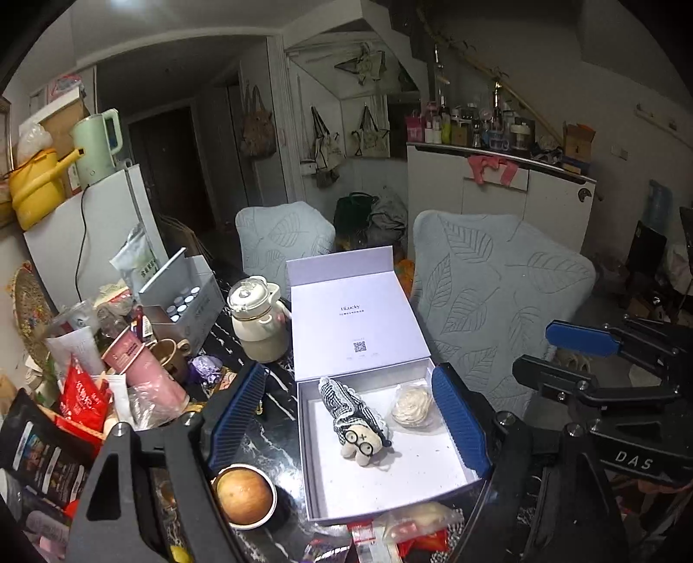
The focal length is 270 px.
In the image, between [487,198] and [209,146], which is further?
[209,146]

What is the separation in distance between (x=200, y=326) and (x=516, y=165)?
60.07 inches

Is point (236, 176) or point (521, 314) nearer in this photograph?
point (521, 314)

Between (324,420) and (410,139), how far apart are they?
165.5cm

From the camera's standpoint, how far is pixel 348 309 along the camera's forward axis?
500 millimetres

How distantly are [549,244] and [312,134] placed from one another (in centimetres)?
186.0

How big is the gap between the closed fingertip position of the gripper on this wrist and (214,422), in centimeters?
7.3

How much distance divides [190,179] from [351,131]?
2.411 m

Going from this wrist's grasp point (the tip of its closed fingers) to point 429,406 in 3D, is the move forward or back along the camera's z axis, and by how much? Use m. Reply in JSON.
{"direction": "forward", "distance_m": 0.219}

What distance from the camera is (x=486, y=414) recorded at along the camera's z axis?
0.247 ft

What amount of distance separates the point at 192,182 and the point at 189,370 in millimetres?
3563

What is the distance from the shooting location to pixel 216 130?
254.6 centimetres

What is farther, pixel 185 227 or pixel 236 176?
pixel 236 176

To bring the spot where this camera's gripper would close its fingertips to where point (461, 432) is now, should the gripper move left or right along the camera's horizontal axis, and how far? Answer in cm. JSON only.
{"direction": "right", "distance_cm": 4.2}

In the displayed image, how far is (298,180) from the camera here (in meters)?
1.862

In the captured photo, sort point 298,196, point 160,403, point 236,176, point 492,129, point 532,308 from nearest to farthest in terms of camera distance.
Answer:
point 160,403
point 532,308
point 492,129
point 298,196
point 236,176

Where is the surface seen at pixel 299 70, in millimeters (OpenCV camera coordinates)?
(-340, -1656, 1440)

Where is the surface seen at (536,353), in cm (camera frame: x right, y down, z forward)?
(43.3, 13.7, 47.7)

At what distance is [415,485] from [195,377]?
452 mm

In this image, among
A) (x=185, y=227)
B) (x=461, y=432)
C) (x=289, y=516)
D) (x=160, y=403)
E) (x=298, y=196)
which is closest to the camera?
(x=461, y=432)

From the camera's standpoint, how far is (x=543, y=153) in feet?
3.214

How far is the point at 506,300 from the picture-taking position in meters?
0.521

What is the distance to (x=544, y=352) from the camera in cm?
46.7

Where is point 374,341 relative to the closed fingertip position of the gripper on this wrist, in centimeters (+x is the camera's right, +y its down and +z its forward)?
(5.0, 4.7, 31.4)

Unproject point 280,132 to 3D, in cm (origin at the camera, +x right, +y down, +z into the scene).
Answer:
(-46.3, -114.7, 161.5)

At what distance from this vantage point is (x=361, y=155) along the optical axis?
7.048 ft

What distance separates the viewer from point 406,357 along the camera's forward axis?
0.418 metres
